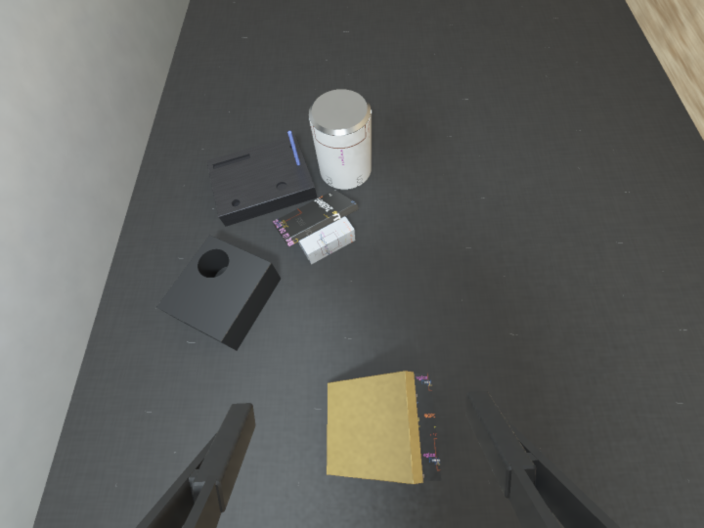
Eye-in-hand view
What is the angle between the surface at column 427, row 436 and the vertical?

90°.

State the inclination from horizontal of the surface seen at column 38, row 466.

90°.

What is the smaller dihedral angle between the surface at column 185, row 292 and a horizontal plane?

0°.

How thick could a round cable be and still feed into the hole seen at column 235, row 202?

12 mm.

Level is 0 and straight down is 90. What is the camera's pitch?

65°.

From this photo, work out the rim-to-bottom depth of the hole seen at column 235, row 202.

7 mm.

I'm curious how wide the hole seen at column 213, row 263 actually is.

37 mm.

